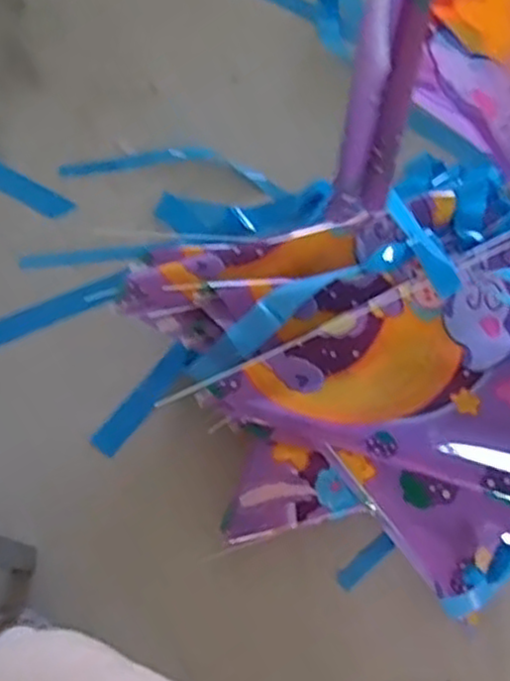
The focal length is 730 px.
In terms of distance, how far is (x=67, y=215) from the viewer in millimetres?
1077

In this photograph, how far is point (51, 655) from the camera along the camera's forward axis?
43.9 cm

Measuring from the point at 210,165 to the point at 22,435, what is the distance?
49.7cm

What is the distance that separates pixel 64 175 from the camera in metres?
1.101

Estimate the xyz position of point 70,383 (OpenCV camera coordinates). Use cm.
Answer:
(-23.7, 5.5, 93.8)

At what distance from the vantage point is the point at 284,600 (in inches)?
37.55

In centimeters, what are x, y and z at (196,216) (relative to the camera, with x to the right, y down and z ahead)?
(-8.6, -18.3, 107.7)

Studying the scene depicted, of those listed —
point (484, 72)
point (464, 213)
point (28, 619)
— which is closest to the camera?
point (484, 72)

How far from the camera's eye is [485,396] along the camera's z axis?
909mm

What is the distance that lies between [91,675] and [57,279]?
0.698 metres

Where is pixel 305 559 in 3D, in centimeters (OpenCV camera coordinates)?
(6.6, 28.7, 96.9)

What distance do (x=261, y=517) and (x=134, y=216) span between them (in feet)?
1.551

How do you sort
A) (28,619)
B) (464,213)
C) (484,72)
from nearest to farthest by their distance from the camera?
1. (484,72)
2. (28,619)
3. (464,213)

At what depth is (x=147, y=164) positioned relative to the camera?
1123 mm

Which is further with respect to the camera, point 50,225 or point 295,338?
point 50,225

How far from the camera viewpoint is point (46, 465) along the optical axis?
3.026ft

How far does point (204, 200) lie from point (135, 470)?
411 mm

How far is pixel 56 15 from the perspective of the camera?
123.0 cm

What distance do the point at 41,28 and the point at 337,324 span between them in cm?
74.2

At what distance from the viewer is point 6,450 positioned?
0.913 meters

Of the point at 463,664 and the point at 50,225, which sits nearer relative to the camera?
the point at 463,664

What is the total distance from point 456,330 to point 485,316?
44 millimetres
